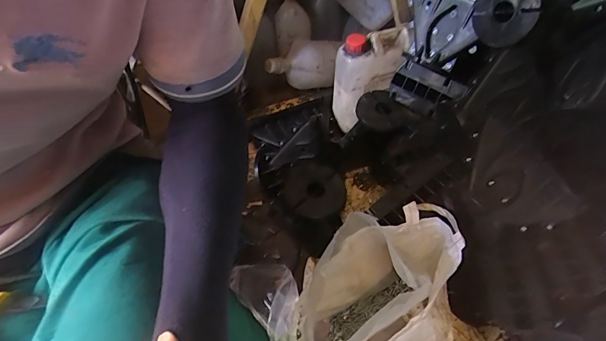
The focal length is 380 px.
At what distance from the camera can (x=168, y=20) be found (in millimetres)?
276

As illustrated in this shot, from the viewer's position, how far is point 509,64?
2.411 feet

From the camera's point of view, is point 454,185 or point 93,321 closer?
point 93,321

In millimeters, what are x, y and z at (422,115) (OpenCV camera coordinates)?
(264, -120, 837)

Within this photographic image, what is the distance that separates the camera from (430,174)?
0.757 metres

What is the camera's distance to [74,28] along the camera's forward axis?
23.1 centimetres

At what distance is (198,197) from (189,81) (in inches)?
3.78

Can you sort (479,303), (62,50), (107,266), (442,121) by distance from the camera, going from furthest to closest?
(442,121), (479,303), (107,266), (62,50)

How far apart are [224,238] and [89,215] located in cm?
18.2

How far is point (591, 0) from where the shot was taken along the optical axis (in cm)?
86.4

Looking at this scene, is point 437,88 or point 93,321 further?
point 437,88

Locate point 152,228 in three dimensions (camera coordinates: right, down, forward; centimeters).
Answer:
(-14.0, 5.4, 35.3)

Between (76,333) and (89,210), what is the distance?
0.435 ft

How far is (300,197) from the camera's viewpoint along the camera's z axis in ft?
2.257

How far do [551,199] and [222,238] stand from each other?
1.993 feet

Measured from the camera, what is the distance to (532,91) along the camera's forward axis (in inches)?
29.18

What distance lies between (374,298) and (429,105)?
422 mm

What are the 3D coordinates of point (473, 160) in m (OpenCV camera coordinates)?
(0.293, -0.017, 0.656)

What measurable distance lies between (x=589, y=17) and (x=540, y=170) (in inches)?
17.21

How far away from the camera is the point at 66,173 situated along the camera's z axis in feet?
1.206

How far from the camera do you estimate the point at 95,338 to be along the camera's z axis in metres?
0.272

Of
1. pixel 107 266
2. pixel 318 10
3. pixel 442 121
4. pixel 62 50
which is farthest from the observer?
pixel 318 10

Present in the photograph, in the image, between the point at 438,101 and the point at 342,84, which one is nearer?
the point at 438,101
